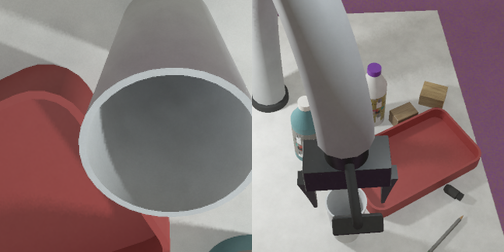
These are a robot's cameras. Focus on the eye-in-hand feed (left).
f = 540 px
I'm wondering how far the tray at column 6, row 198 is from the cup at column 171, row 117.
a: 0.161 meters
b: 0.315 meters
a

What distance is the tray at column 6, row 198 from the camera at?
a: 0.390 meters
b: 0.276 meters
a

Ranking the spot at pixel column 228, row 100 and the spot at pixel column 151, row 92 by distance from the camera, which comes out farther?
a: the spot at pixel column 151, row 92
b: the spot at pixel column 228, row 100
a

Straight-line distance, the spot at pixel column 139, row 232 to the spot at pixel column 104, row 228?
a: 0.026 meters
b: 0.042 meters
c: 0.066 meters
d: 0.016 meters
a

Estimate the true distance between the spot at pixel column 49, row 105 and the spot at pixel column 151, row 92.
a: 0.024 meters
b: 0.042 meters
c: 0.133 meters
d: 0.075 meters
d

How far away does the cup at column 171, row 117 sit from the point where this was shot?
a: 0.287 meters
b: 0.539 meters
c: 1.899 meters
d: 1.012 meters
a

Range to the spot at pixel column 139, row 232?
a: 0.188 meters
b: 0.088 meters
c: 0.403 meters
c

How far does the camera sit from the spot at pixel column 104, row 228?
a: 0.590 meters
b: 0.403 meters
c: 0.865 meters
b

